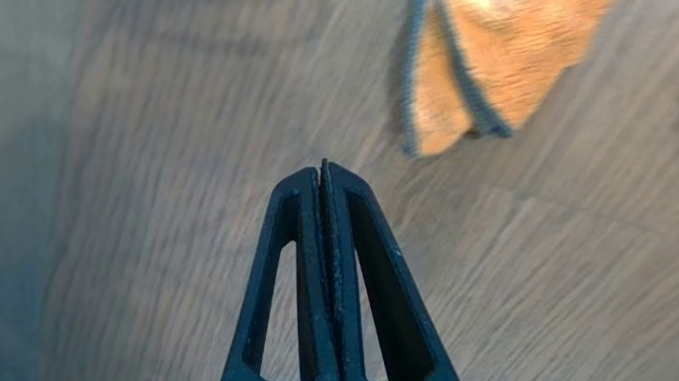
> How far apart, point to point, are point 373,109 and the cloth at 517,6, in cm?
10.6 cm
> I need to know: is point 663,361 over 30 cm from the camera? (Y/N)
Y
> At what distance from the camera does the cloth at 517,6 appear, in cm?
27.3 cm
